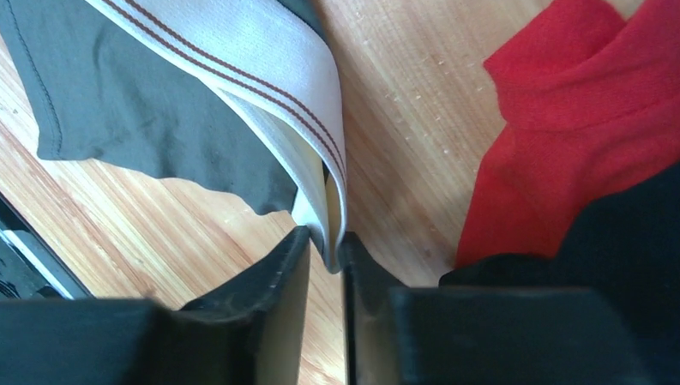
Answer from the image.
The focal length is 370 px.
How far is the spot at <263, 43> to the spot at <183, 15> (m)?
0.023 m
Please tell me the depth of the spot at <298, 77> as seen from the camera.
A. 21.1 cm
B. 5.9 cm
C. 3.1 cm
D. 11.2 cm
D
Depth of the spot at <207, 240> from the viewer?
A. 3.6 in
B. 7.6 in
B
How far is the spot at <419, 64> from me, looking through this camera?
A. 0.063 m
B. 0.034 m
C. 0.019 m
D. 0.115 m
D
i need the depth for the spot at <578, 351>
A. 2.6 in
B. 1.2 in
B
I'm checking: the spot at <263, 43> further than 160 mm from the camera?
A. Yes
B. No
B
